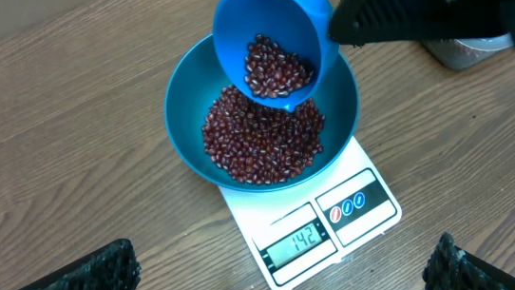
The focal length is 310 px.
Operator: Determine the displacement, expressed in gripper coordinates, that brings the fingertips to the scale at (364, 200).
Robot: Right: 7.8 centimetres / down: 11.5 centimetres / forward: 18.9 centimetres.
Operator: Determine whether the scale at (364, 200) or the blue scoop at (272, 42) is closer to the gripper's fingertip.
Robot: The blue scoop.
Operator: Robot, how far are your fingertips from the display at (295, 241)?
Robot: 21.5 centimetres.
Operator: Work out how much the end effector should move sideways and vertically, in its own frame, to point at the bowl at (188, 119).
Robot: Left: 9.5 centimetres / down: 3.3 centimetres.
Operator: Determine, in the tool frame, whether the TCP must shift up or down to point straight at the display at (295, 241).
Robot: Down.
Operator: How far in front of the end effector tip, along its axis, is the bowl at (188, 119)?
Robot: 20.6 centimetres.
